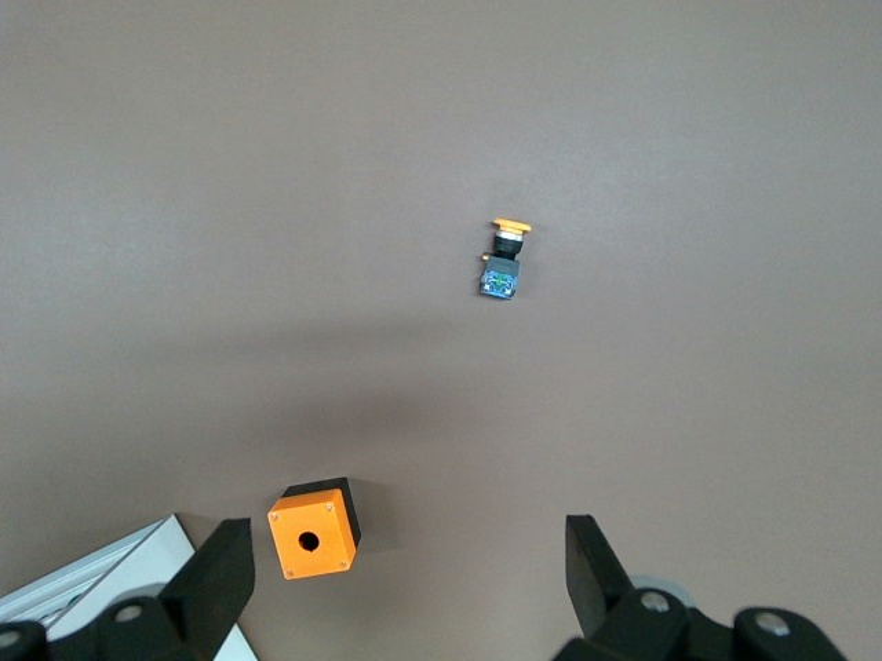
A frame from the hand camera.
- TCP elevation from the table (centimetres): 41.8
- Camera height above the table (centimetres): 57.0
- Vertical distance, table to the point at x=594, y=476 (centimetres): 0.0
